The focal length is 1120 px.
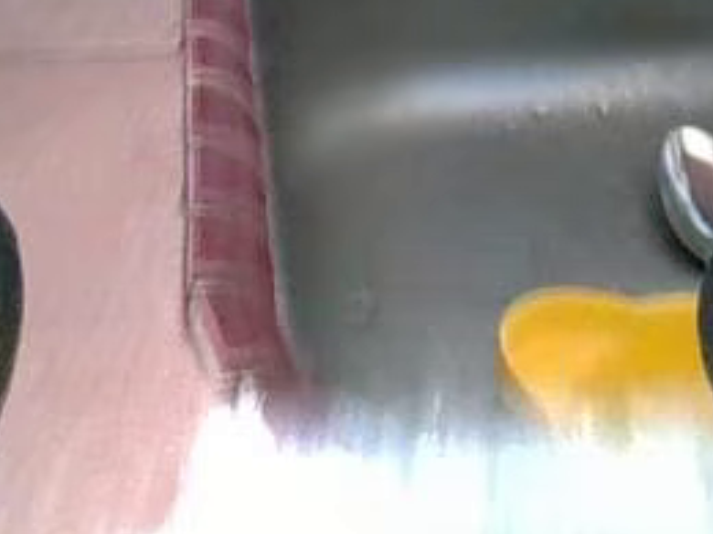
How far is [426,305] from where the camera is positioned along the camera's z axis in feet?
1.273

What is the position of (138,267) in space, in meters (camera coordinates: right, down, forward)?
(-0.040, 0.000, 0.198)

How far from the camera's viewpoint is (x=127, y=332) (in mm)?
186

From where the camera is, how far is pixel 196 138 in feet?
0.725

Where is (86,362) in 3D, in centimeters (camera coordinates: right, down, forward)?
(-4.5, 1.6, 18.1)

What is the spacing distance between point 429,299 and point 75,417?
9.00 inches

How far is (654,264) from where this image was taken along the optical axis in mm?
415

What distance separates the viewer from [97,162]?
0.716 feet

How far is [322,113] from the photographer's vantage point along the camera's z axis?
42.9 centimetres

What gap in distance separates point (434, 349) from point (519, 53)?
0.493 ft

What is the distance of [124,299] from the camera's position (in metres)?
0.192

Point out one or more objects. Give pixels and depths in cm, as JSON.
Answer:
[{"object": "spoon", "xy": [706, 187], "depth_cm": 42.9}]

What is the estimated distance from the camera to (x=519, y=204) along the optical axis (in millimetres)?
427

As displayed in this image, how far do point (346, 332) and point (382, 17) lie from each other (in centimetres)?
13.3
